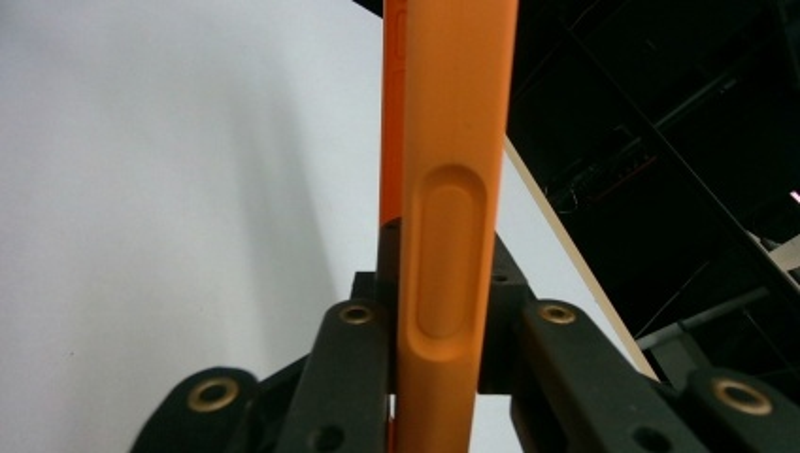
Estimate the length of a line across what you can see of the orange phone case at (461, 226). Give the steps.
Real span ≈ 1.2 cm
Endpoints: (404, 225), (493, 227)
Span in the image = sqrt((493 - 404)^2 + (227 - 225)^2) = 89 px
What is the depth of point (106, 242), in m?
0.156
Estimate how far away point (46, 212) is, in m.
0.149
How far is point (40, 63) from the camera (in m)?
0.184
